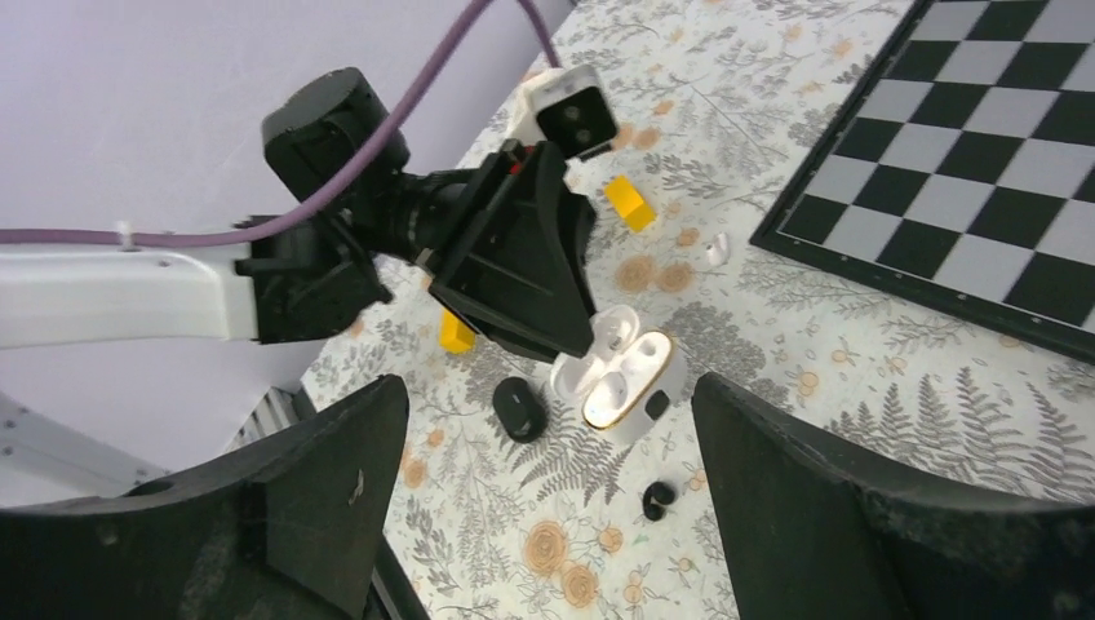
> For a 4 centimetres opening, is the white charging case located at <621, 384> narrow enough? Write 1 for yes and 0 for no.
0
